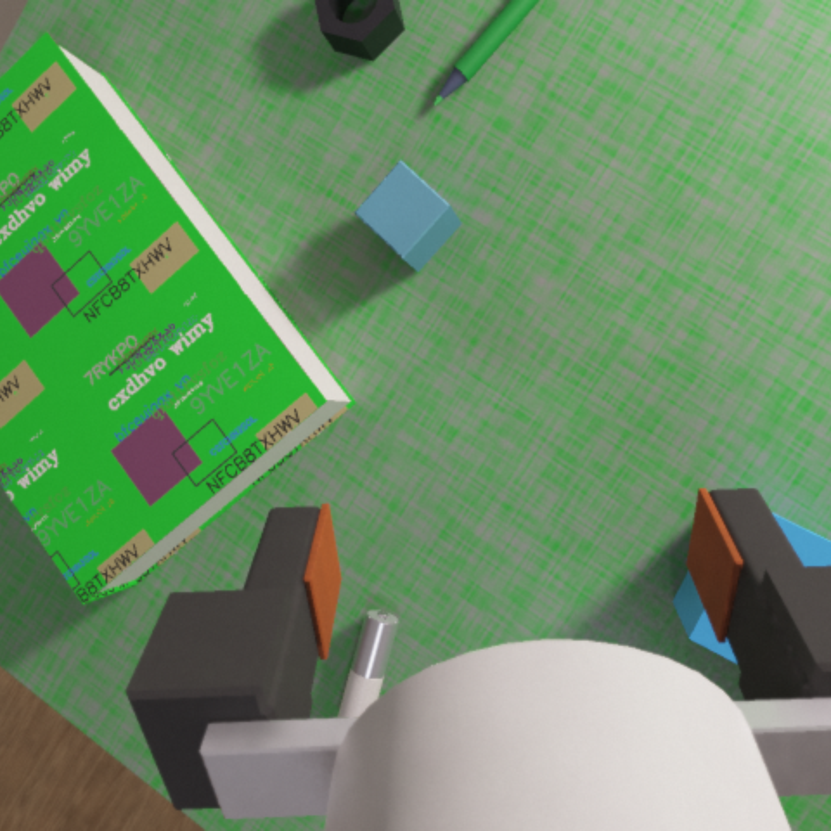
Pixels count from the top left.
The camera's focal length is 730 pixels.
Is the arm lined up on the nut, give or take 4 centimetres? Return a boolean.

False

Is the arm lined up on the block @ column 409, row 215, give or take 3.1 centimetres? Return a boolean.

False

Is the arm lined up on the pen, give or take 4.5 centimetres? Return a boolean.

False

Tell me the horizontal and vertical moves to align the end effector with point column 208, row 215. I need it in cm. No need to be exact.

12 to the left; 2 up

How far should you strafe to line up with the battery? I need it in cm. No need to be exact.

5 to the left

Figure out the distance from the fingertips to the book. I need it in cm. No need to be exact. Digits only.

21

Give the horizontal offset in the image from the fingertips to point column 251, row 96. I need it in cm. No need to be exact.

10 to the left

